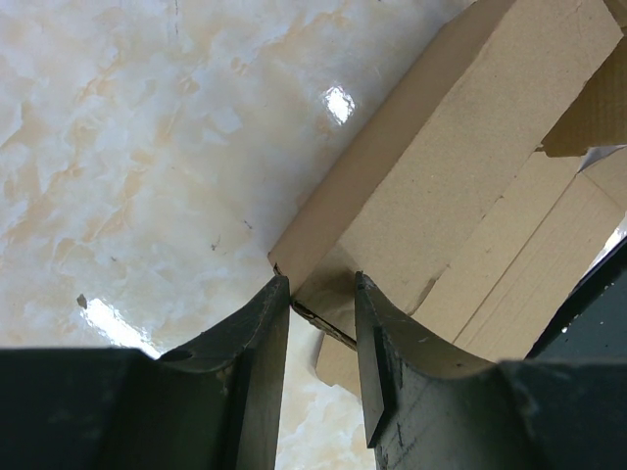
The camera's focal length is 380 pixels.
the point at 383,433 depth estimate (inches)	2.8
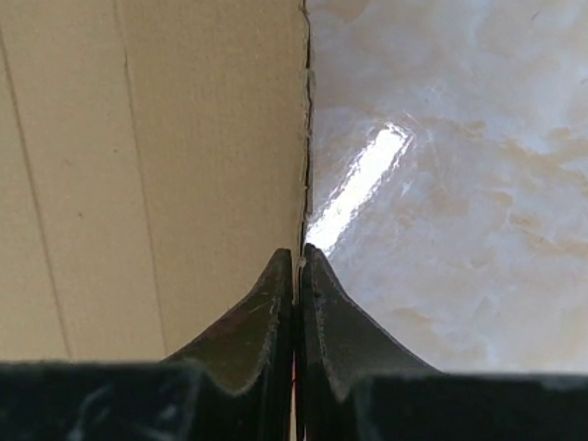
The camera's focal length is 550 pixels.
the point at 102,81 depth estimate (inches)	7.4
